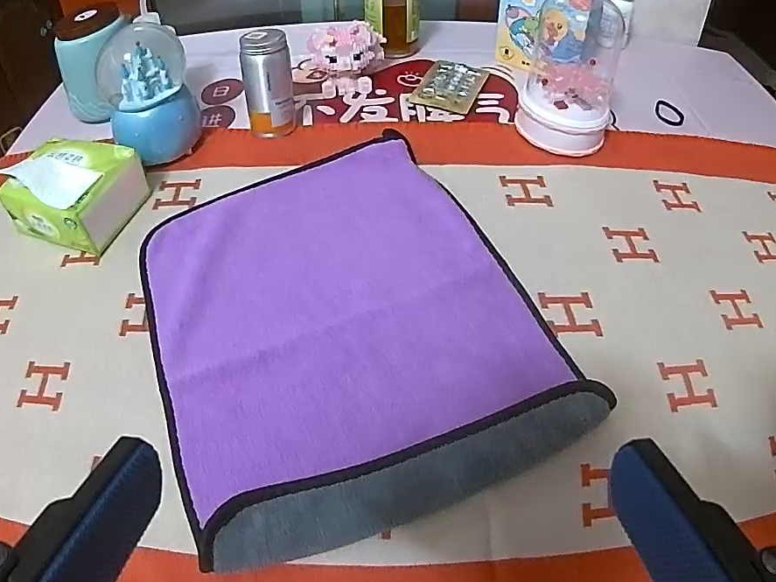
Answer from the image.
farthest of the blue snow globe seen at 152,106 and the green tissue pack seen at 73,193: The blue snow globe.
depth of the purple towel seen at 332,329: 40.5 cm.
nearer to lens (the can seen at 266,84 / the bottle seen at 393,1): The can.
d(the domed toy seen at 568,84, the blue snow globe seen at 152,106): 42.6 cm.
